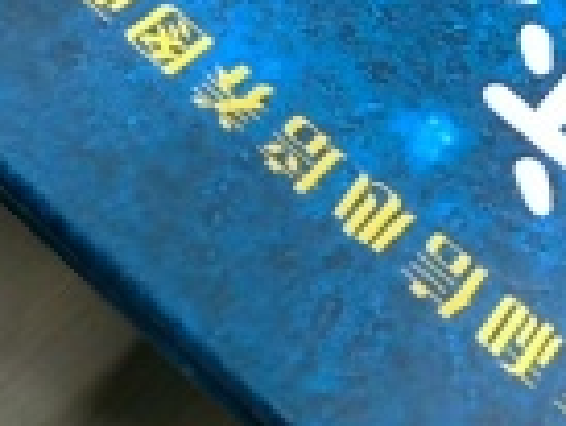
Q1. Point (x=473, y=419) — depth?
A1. approx. 8.0 centimeters

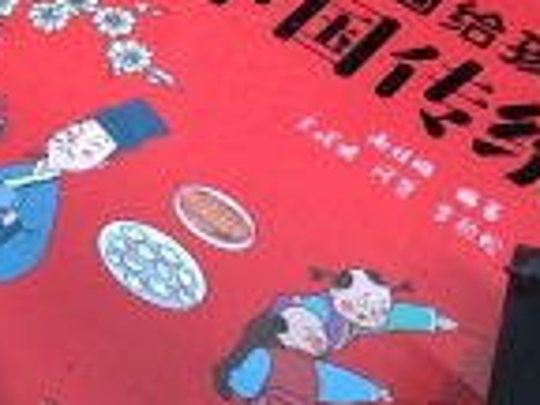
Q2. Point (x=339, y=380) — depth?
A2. approx. 10.7 centimeters

